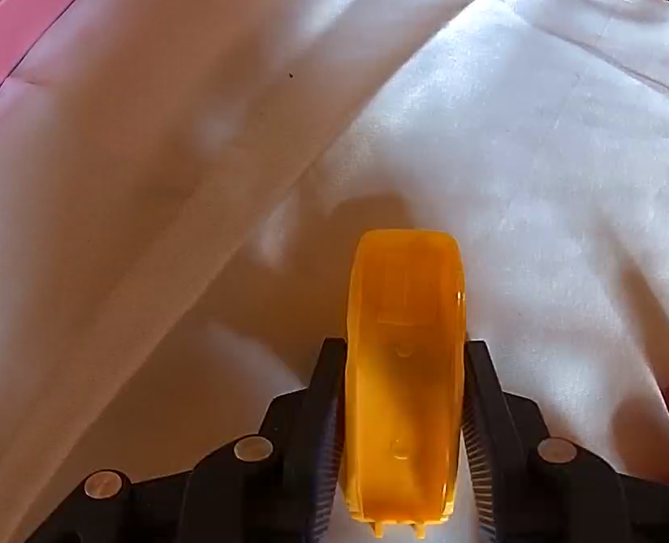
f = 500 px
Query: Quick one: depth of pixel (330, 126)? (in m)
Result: Approx. 0.151 metres
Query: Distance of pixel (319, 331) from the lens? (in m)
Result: Approx. 0.125 metres
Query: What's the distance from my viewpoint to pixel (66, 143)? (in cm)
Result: Approx. 15.0 centimetres
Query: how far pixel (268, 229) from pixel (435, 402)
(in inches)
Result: Approx. 2.6 inches
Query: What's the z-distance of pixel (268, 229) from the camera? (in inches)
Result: Approx. 5.4 inches
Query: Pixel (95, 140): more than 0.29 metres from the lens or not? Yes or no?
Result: No
